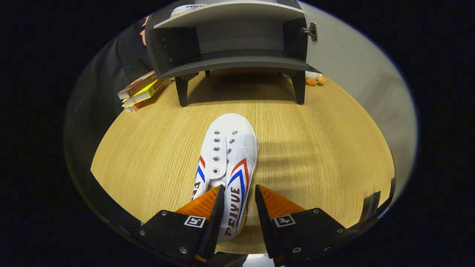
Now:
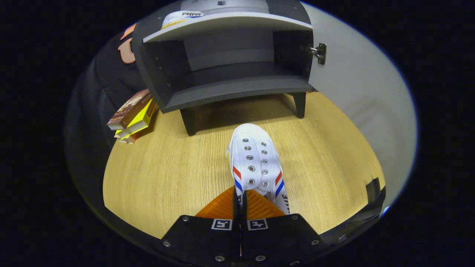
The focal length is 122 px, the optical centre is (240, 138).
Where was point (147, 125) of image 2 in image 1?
[150, 96]
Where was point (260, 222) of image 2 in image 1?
on the gripper
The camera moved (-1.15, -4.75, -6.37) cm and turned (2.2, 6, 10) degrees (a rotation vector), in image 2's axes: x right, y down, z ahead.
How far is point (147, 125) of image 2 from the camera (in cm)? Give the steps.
Match in image 1: (150, 96)
Lens distortion: too large to triangulate
Depth by eye: about 32.5 cm
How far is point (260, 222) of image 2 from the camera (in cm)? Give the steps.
Match in image 1: it moves with the camera, so can't triangulate
Depth by eye: about 6.5 cm
